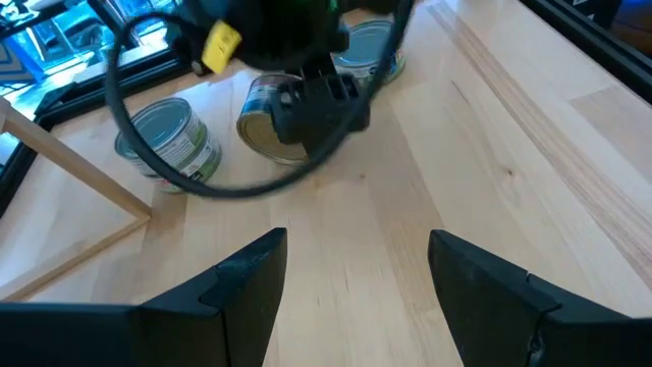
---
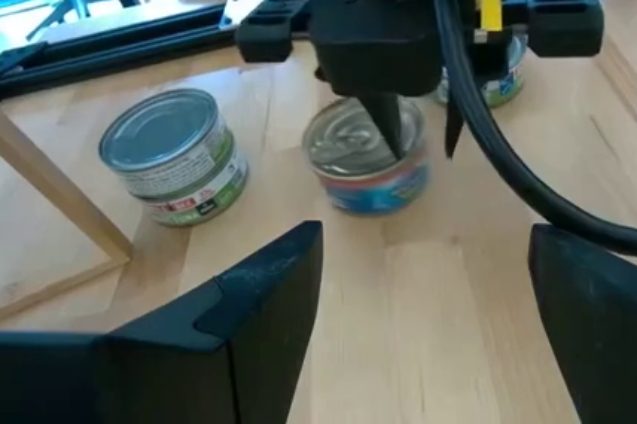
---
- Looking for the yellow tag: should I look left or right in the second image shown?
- right
